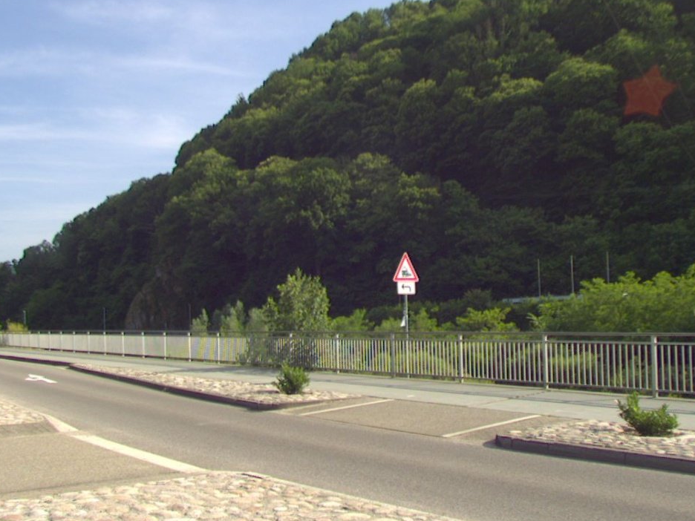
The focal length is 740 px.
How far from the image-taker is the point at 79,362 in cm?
3328

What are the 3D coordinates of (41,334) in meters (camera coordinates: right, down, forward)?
(-18.97, 4.43, 44.91)

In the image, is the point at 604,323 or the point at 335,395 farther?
the point at 604,323

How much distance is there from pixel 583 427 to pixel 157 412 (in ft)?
26.2

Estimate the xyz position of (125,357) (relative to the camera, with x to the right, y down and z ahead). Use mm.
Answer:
(-10346, 4376, 33952)

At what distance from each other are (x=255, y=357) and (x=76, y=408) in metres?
10.6

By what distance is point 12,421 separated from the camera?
36.7ft

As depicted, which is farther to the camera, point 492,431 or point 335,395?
point 335,395

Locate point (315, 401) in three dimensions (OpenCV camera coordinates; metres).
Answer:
(-0.68, 2.86, 15.24)

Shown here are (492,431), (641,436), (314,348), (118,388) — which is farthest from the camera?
(314,348)

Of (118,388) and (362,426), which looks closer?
(362,426)

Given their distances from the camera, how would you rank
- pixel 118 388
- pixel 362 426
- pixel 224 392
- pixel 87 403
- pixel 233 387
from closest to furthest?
pixel 362 426 → pixel 87 403 → pixel 224 392 → pixel 233 387 → pixel 118 388

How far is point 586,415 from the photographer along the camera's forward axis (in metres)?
12.7

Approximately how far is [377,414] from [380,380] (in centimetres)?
636

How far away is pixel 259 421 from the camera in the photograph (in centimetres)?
1289

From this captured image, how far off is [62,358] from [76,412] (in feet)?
82.3

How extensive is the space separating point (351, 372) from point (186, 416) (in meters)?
9.80

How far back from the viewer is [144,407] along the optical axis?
15348 millimetres

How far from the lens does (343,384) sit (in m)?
19.3

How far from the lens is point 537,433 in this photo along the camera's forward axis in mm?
10427

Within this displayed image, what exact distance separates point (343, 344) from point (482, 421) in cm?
921

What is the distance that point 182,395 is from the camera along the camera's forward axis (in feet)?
57.9

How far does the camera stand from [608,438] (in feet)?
32.0
